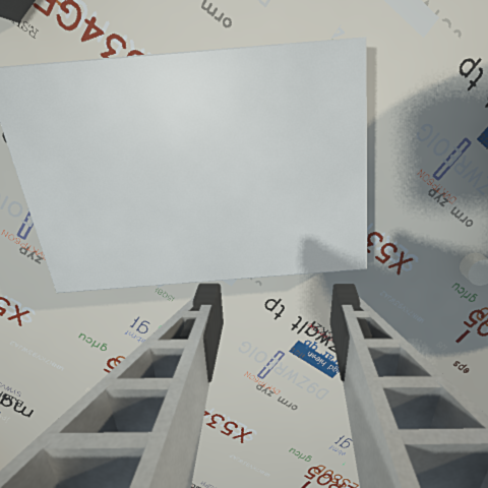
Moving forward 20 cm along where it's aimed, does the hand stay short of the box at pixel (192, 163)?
No

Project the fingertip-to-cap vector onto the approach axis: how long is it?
11.2 cm

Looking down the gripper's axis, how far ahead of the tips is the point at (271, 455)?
10.3 cm

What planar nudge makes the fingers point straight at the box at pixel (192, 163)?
Left: 4.7 cm, up: 1.9 cm

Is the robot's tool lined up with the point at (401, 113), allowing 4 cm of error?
No

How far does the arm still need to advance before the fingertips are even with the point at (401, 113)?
13.8 cm

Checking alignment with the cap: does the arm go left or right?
Right

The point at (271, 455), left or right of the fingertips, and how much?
Left: 0.9 cm

